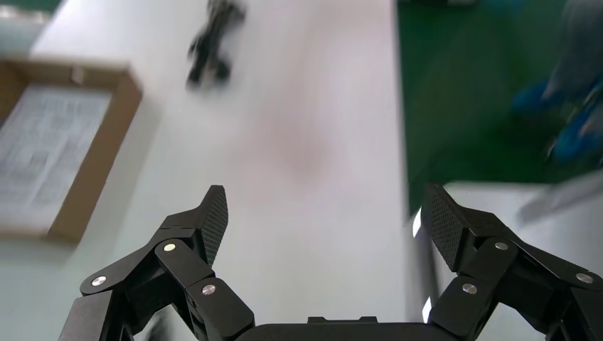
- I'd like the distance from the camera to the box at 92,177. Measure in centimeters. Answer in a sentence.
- The estimated depth of the box at 92,177 from the camera is 37.0 centimeters.
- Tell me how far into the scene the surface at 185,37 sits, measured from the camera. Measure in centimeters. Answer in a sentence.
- The z-distance from the camera to the surface at 185,37 is 49.9 centimeters.
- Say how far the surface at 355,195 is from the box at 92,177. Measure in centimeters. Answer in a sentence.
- The estimated distance from the box at 92,177 to the surface at 355,195 is 32.0 centimeters.
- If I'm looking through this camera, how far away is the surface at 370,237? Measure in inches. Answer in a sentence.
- The z-distance from the camera to the surface at 370,237 is 14.0 inches.
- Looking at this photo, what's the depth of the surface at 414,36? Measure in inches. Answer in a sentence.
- In this image, the depth of the surface at 414,36 is roughly 57.6 inches.
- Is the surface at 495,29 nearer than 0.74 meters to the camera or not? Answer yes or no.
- no
